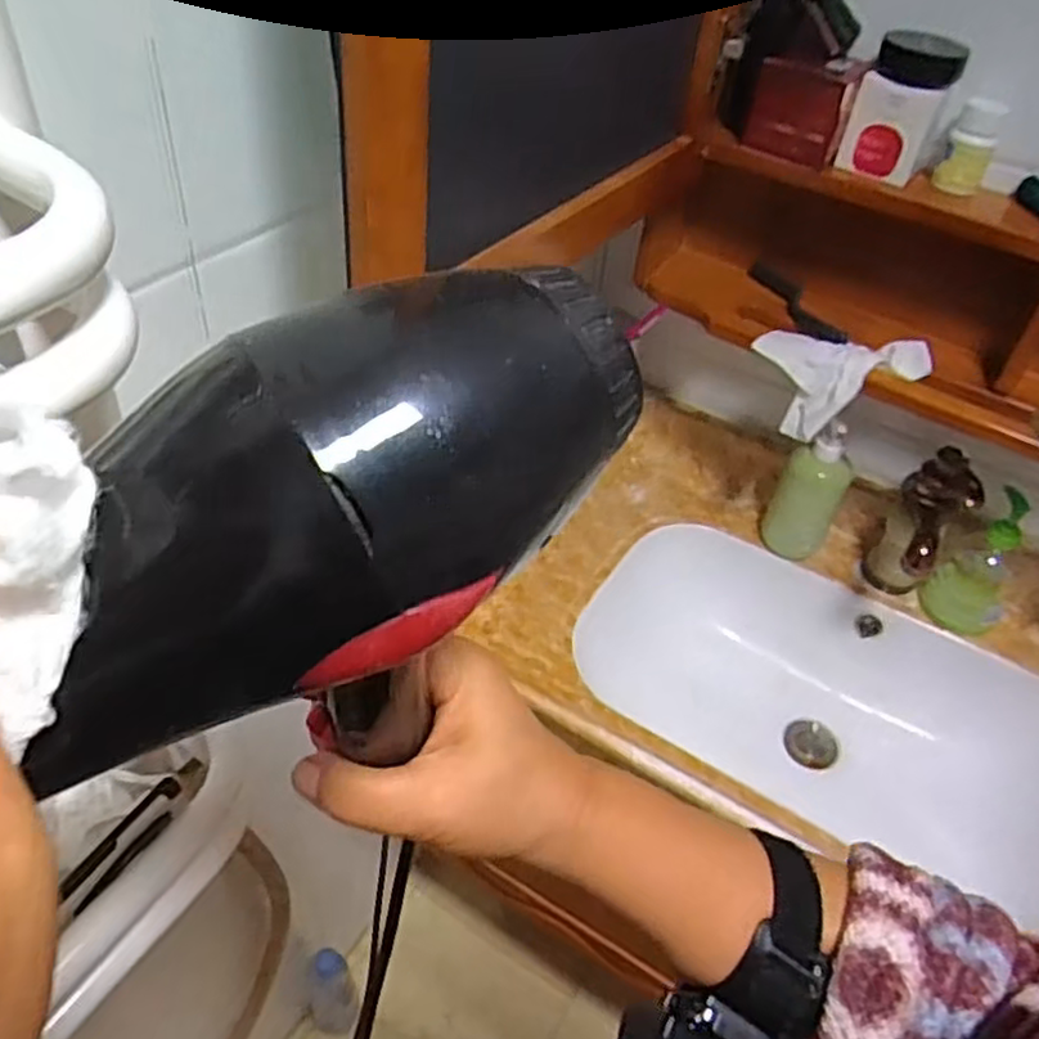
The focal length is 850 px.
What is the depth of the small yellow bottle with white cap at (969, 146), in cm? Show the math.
Edge pixels: (989, 99), (951, 194)
Physical size ≈ 9.3 cm
Apparent size = √((989 − 951)² + (194 − 99)²) = 102 px
Depth = focal length × physical size / apparent size = 850 × 9.3 / 102 = 77.5 cm
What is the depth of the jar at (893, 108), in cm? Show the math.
Edge pixels: (932, 33), (863, 176)
Physical size ≈ 14.5 cm
Apparent size = √((932 − 863)² + (176 − 33)²) = 159 px
Depth = focal length × physical size / apparent size = 850 × 14.5 / 159 = 77.5 cm
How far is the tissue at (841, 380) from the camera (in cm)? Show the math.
Edge pixels: (752, 350), (930, 350)
Physical size ≈ 18.1 cm
Apparent size = 930 − 752 = 178 px
Depth = focal length × physical size / apparent size = 850 × 18.1 / 178 = 86.4 cm
